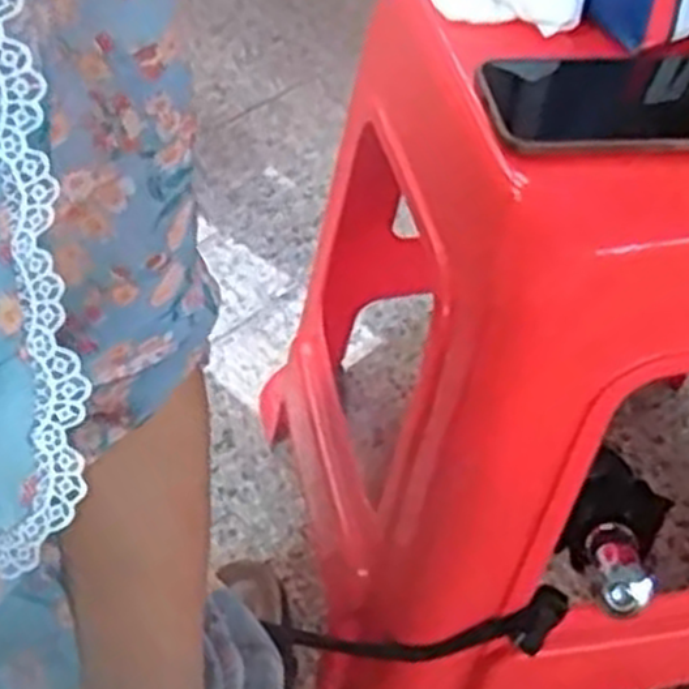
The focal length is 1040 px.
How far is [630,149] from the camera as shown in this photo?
52.2 centimetres

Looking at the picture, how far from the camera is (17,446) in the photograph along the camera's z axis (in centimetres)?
26.1

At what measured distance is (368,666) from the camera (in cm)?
74.0

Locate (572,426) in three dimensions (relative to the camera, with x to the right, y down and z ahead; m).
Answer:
(0.124, 0.045, 0.576)

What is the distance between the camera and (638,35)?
576 mm

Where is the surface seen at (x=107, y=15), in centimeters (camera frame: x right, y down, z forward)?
(-6.0, -8.3, 26.2)

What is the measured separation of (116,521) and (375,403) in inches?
26.47

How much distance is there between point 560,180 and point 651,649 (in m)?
0.370

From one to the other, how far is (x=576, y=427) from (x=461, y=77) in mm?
202

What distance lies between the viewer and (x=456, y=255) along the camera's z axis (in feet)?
1.869

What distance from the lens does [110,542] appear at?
37.4 cm

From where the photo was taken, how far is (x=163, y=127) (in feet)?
0.968

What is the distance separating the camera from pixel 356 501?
29.62 inches

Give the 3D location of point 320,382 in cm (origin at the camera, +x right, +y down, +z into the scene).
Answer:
(-2.0, 3.0, 81.2)

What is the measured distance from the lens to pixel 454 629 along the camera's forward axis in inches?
26.34

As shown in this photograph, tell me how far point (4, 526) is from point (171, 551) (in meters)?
0.126

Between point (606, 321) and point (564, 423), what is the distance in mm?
60
